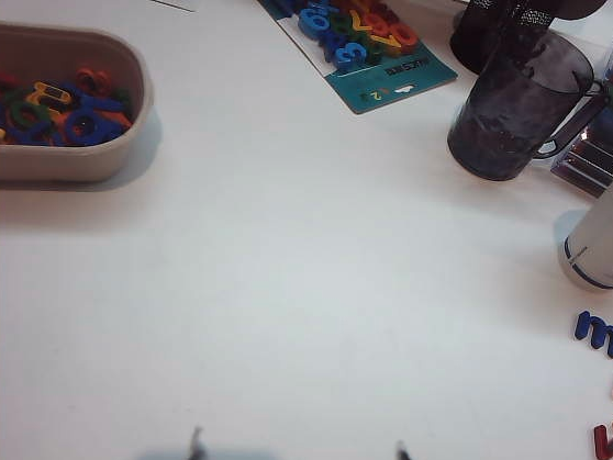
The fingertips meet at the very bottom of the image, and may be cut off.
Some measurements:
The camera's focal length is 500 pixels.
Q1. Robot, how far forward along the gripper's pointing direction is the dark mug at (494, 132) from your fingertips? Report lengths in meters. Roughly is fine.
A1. That'd be 0.33 m.

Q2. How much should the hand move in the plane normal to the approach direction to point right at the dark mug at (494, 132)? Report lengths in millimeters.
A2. The alignment correction needed for the dark mug at (494, 132) in the end effector's frame is 120 mm right and 38 mm down.

